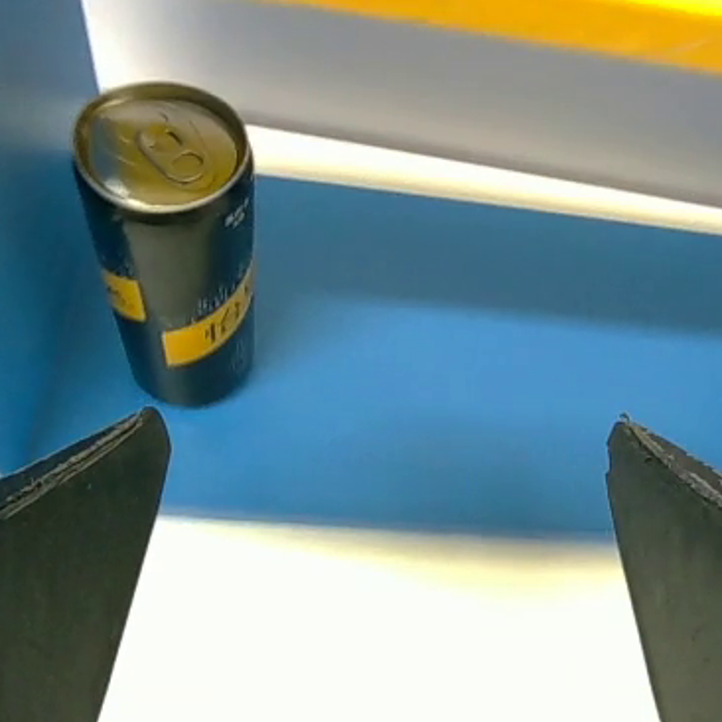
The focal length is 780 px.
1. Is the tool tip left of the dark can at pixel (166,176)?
no
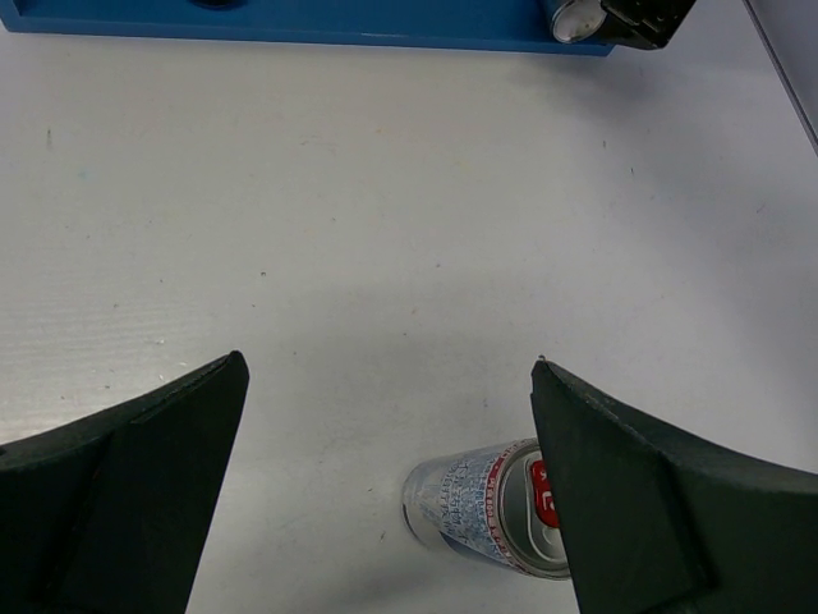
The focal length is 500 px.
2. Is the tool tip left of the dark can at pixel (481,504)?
yes
